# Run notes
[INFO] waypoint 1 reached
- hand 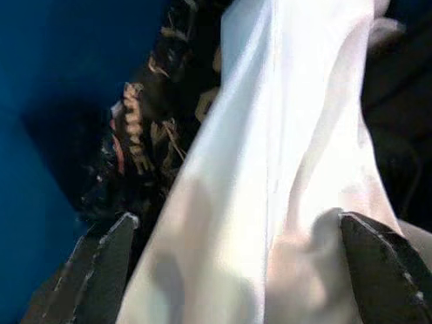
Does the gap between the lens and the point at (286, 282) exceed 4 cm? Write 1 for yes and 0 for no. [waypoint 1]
1
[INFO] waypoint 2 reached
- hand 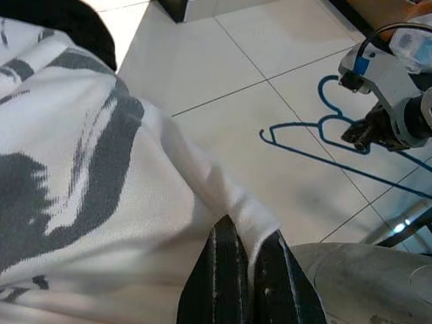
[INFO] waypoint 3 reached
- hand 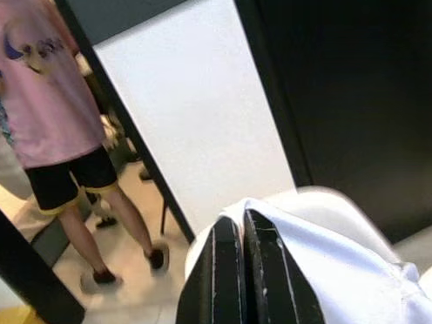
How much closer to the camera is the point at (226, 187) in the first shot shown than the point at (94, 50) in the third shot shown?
74.7 cm
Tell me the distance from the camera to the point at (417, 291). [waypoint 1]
Roughly 7.2 cm
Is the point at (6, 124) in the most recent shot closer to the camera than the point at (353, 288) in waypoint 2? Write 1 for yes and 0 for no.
0
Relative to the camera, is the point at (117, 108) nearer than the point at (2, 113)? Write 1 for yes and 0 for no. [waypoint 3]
1
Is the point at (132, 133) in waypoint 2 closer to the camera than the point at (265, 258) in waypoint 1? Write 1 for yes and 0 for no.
0
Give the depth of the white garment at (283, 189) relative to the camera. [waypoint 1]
Roughly 10.6 cm
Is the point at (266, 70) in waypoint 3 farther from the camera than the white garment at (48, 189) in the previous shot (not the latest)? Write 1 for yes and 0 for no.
1
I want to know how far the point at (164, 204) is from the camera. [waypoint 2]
Roughly 10.8 cm
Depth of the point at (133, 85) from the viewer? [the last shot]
Roughly 87.3 cm
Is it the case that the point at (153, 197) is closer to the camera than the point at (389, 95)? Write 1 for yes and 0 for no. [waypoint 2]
1
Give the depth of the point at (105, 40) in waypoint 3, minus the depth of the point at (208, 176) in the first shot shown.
71.9 cm
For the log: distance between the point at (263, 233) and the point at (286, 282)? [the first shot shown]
Roughly 1.8 cm
